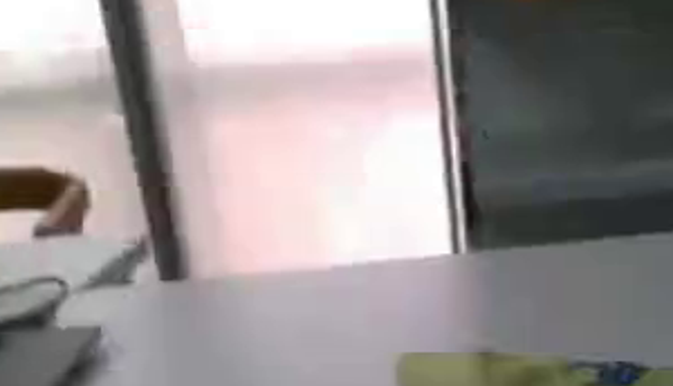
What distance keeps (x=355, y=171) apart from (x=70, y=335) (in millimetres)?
1284

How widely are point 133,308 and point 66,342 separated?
0.319 feet

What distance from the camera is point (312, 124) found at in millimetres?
1763

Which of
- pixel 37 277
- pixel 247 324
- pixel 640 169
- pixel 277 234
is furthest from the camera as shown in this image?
pixel 277 234

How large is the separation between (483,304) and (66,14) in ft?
5.151

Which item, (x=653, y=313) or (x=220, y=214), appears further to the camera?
(x=220, y=214)

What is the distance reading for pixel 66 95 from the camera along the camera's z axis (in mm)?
1866

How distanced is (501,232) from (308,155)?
1.681ft

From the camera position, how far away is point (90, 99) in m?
1.858

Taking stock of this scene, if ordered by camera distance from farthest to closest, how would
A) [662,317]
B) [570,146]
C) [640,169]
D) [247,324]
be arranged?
[570,146], [640,169], [247,324], [662,317]

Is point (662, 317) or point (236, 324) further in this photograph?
point (236, 324)

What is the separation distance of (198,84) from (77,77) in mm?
282

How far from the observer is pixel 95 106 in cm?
186.0

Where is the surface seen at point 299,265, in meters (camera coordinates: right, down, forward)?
(-0.084, 0.180, 1.839)

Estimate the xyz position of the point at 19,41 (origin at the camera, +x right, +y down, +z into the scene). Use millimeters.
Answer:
(-700, -333, 1853)

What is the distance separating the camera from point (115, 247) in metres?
0.785

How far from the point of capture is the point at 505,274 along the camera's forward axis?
546mm

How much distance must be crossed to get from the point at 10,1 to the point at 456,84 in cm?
123.1

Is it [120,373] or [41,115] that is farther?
[41,115]

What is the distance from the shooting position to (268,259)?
1853mm

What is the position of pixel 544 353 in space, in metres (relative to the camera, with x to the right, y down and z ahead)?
(0.119, 0.092, 0.406)

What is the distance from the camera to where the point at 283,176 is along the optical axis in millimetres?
1804

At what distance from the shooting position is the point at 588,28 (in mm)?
1433
